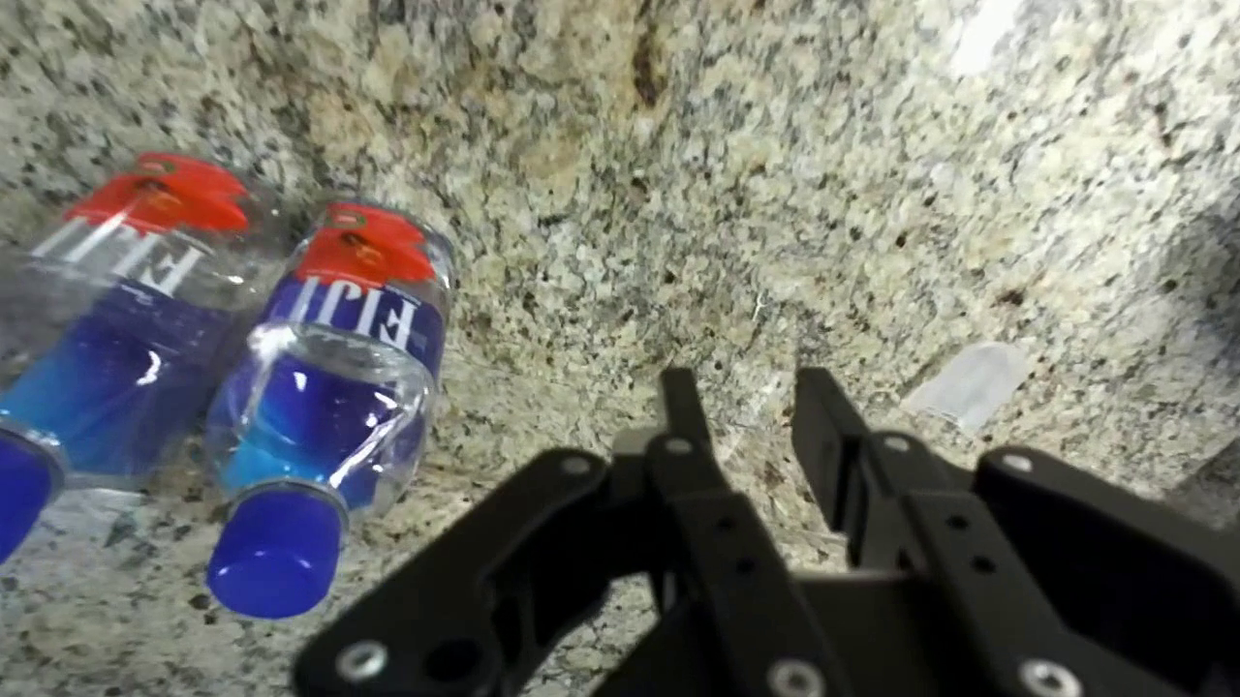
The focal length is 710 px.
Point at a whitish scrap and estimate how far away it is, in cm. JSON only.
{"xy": [971, 385], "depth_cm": 42.1}
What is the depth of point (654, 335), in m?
0.376
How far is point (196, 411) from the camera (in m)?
0.232
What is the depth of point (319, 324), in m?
0.228
